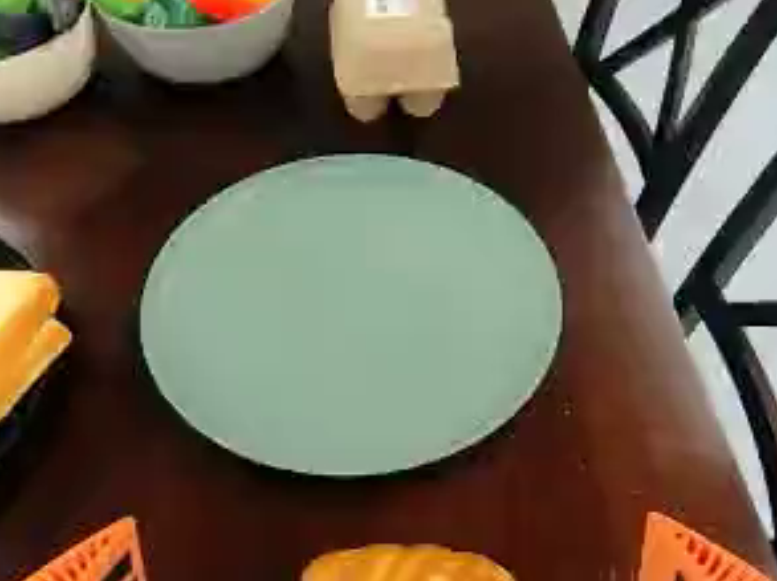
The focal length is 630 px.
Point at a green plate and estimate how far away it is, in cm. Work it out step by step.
Location: (351, 314)
Edges: (141, 315), (560, 315)
Apparent span = 560 - 141 = 419 px
Physical span ≈ 24.9 cm
Distance = focal length × physical span / apparent span = 630 × 24.9 / 419 = 37.4 cm
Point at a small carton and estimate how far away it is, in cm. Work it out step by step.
Location: (393, 33)
Edges: (332, 43), (452, 43)
Apparent span = 452 - 332 = 120 px
Physical span ≈ 9.0 cm
Distance = focal length × physical span / apparent span = 630 × 9.0 / 120 = 47.2 cm
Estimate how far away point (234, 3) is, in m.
0.474
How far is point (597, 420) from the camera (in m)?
0.355
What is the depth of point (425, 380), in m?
0.365
